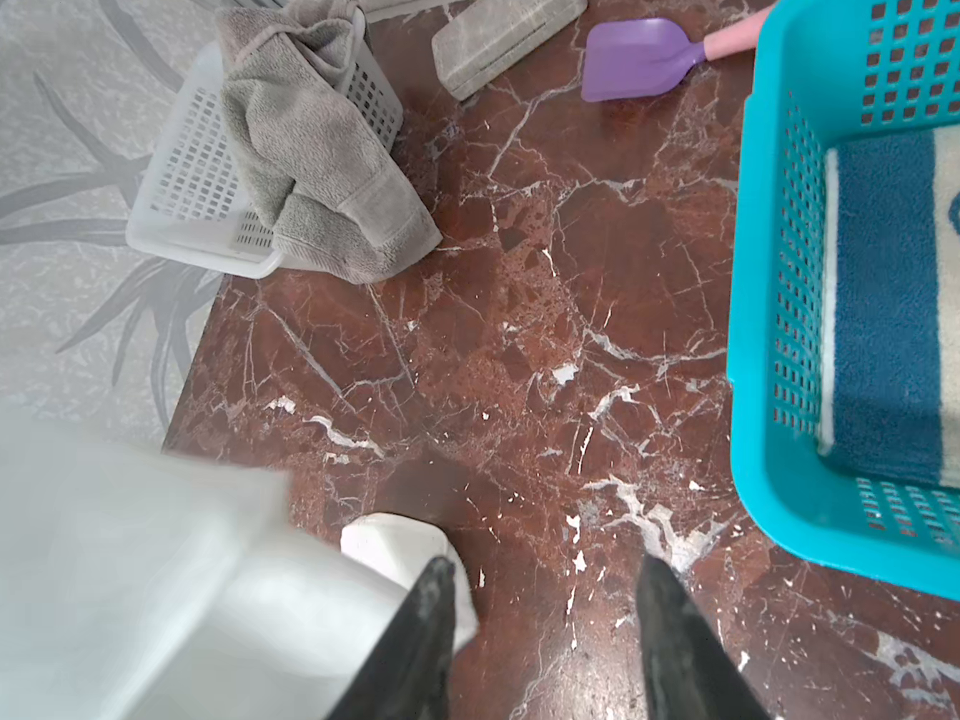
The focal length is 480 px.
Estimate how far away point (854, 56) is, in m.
0.267
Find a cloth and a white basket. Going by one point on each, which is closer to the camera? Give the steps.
Cloth: pixel (340, 208), depth ~ 40.3 cm
White basket: pixel (193, 220), depth ~ 64.4 cm
Depths: 40.3 < 64.4
Answer: cloth
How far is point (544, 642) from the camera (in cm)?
33.3
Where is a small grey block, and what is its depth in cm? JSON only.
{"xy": [536, 0], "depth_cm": 45.0}
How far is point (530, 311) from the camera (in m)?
0.408
